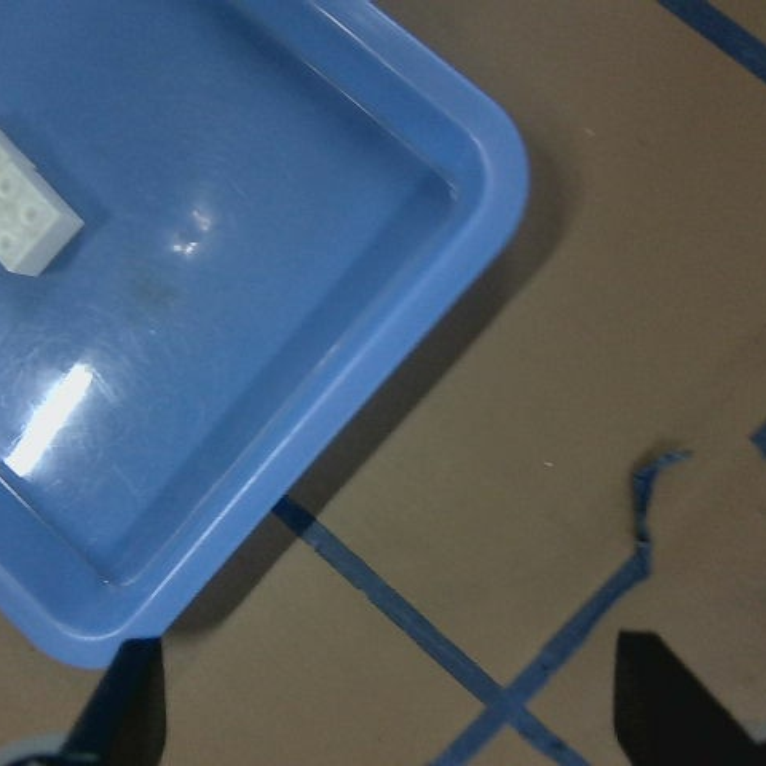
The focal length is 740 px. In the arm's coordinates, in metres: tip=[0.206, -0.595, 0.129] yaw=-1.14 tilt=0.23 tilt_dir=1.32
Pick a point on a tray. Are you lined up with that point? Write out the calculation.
Tray: at (289, 184)
Spot straight below the gripper: (422, 538)
Gap right in the picture ≈ -0.048 m
Gap up in the picture ≈ 0.141 m
Picture right, in the arm's axes = (cos(yaw), sin(yaw)) = (cos(-1.14), sin(-1.14)) = (0.418, -0.909)
Picture up, in the arm's axes = (-sin(yaw), cos(yaw)) = (0.909, 0.418)
Move = gap right · picture right + gap up · picture up = -0.048 · (0.418, -0.909) + 0.141 · (0.909, 0.418) = (0.108, 0.103) m
New position = tip + move = (0.206, -0.595) + (0.108, 0.103) = (0.314, -0.492) m
Distance to move = √(0.108² + 0.103²) = 0.149 m
Lined up (within 0.02 m)? 0.149 ≥ 0.02, so no
